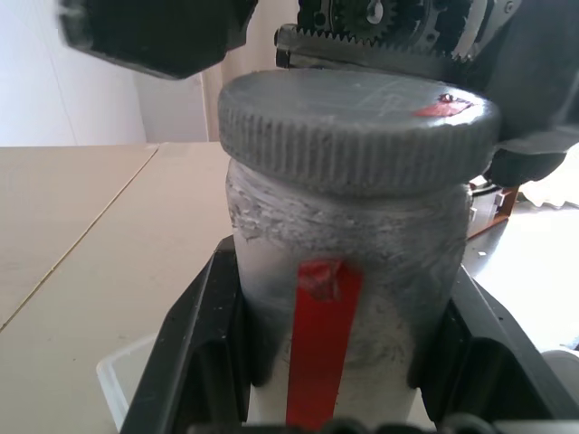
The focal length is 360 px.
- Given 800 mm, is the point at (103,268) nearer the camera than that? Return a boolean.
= True
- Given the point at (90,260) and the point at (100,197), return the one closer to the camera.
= point at (90,260)
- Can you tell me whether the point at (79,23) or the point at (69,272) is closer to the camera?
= point at (79,23)
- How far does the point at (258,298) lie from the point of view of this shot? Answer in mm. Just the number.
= 63
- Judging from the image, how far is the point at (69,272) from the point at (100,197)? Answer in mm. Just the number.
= 170
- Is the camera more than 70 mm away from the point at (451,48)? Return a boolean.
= True
